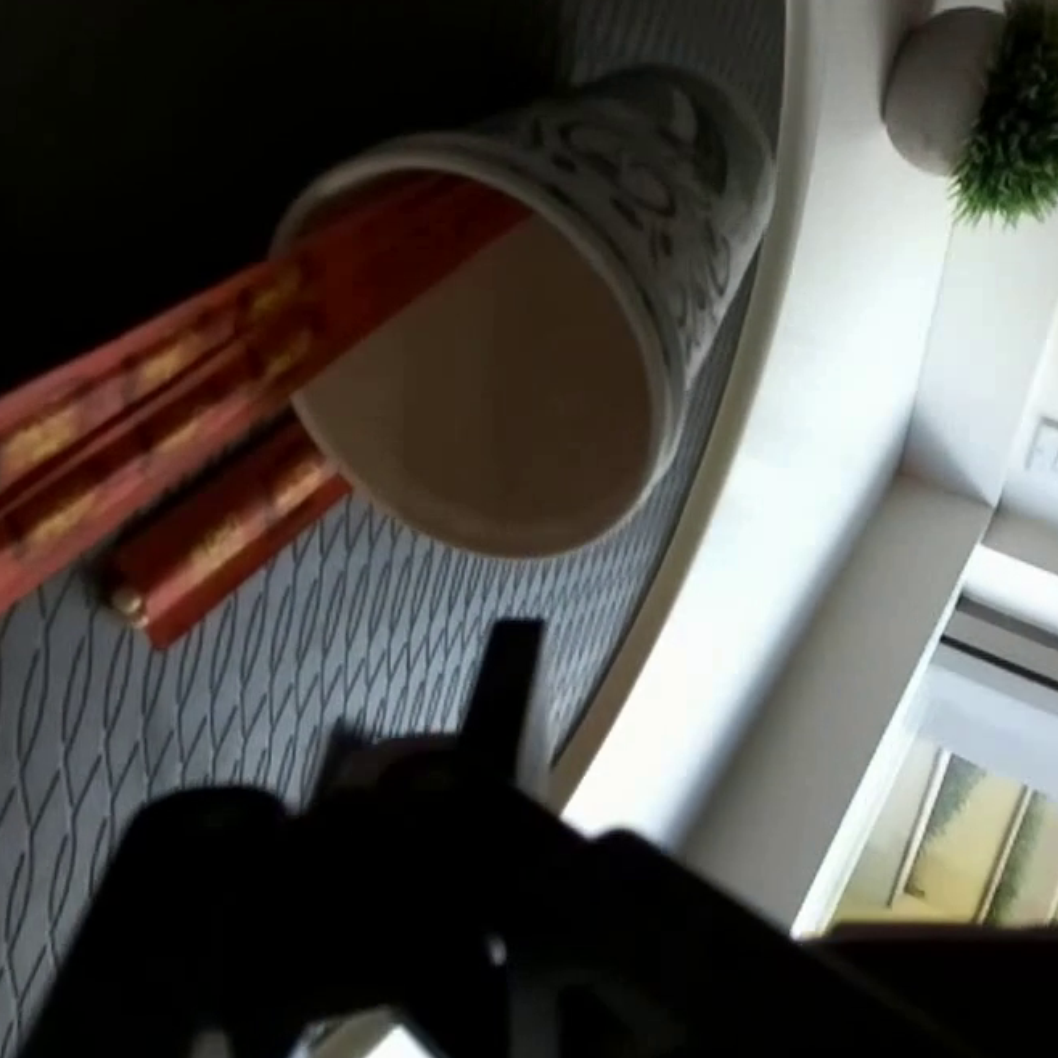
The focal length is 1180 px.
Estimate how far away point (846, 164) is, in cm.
61.7
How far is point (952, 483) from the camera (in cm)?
115.2
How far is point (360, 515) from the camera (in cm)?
30.4
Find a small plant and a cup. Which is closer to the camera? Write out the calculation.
Small plant: at (1039, 140), depth ≈ 62.0 cm
Cup: at (496, 417), depth ≈ 26.9 cm
Comparison: 26.9 < 62.0
Closer: cup
